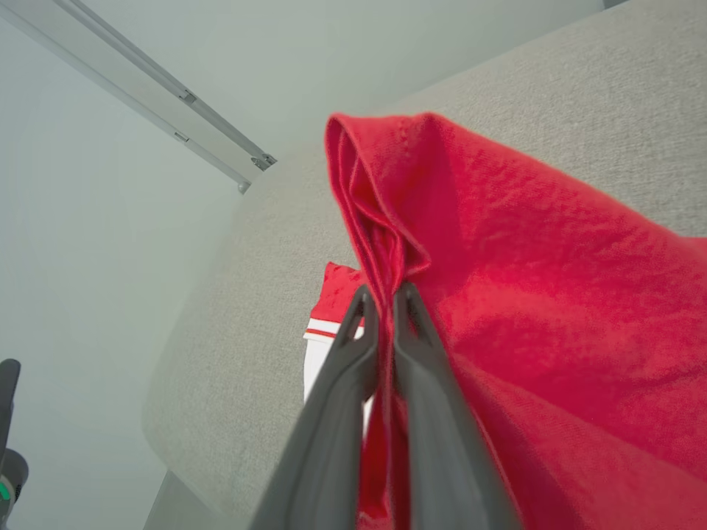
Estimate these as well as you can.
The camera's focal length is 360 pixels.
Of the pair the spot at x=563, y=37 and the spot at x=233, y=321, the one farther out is the spot at x=233, y=321.
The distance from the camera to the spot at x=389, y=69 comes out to 69 cm.
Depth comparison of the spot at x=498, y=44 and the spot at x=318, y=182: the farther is the spot at x=498, y=44.
